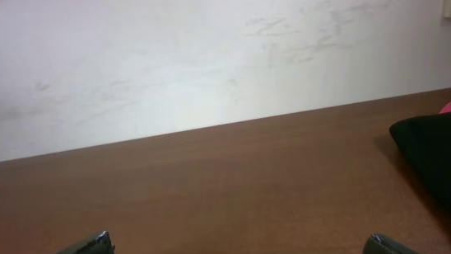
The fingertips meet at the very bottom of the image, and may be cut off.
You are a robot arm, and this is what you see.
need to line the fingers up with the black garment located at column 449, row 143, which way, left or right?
Right.

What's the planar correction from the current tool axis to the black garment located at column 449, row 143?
27.8 centimetres to the right, 6.8 centimetres down.

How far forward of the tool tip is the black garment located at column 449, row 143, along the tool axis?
25.0 centimetres.

